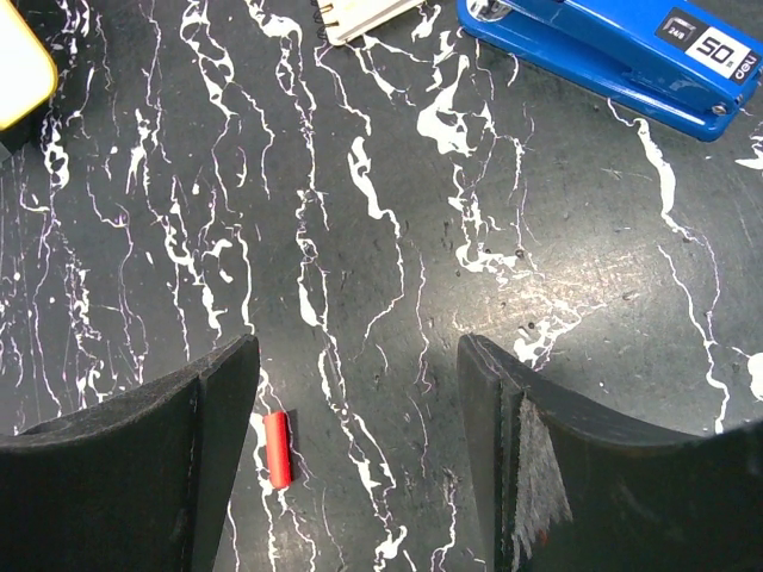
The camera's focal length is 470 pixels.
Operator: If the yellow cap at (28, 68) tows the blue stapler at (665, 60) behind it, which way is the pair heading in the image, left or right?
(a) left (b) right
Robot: (a)
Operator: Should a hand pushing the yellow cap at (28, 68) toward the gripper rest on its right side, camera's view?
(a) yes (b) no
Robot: (b)
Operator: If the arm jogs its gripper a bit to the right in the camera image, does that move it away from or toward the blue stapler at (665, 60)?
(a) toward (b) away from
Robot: (a)
